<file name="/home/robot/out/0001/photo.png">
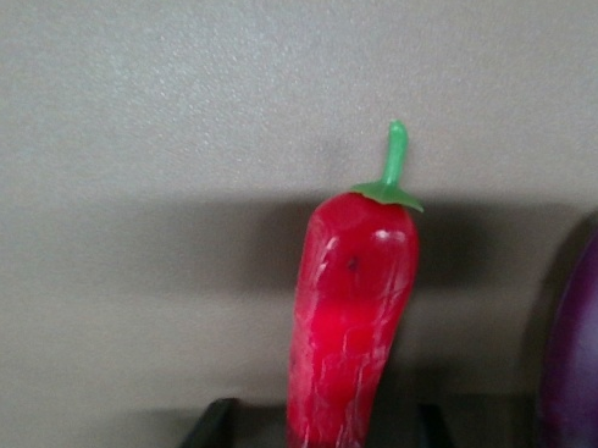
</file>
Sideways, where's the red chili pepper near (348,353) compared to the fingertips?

9 millimeters right

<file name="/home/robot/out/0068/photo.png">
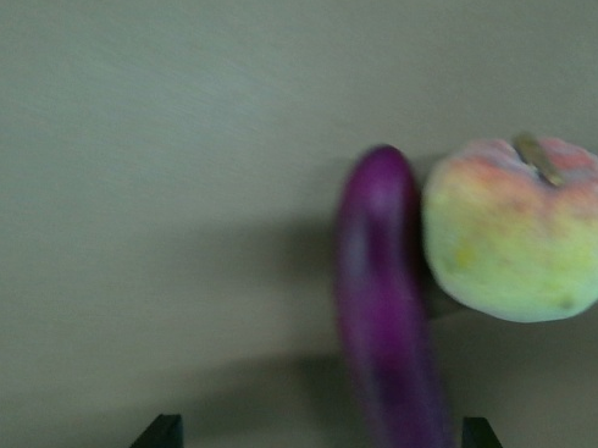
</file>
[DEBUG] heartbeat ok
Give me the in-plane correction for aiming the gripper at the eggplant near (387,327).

24 millimeters right, 26 millimeters up

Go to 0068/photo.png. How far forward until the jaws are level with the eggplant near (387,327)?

35 millimeters

